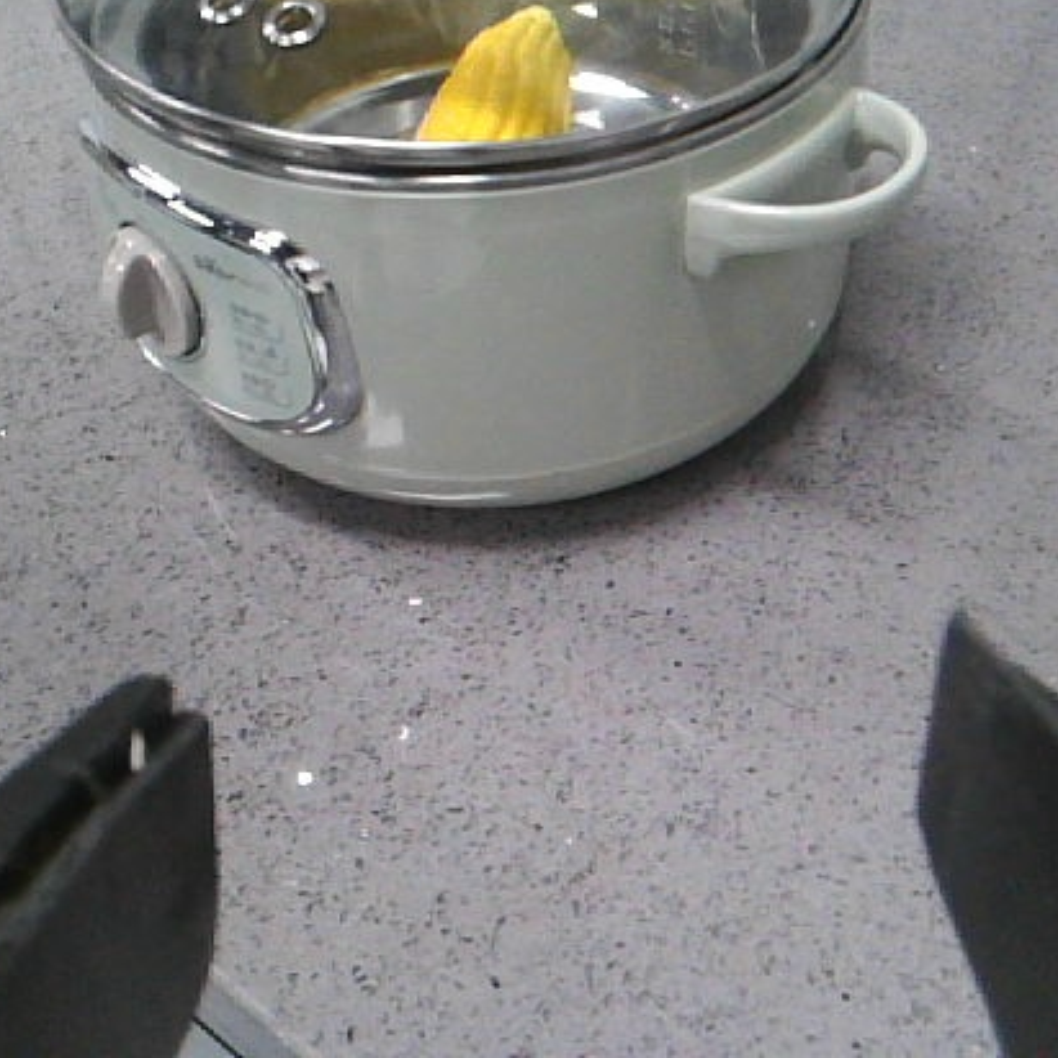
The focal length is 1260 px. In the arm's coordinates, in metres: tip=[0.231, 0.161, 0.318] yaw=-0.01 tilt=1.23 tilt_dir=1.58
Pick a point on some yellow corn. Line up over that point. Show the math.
Yellow corn: pixel (505, 91)
Where the gripper would land: below the image
Gap right in the image: about -0.019 m
Gap up in the image: about 0.325 m
Image right, in the arm's axes = (cos(yaw), sin(yaw)) = (cos(-0.01), sin(-0.01)) = (1.000, -0.010)
Image up, in the arm's axes = (-sin(yaw), cos(yaw)) = (0.010, 1.000)
Move = gap right * image right + gap up * image up = -0.019 * (1.000, -0.010) + 0.325 * (0.010, 1.000) = (-0.016, 0.325) m
Goal = tip + move = (0.231, 0.161) + (-0.016, 0.325) = (0.215, 0.486) m
Distance to move = sqrt((-0.016)^2 + 0.325^2) = 0.325 m
Lined up to begin with (within 0.02 m)? 0.325 >= 0.02, so no
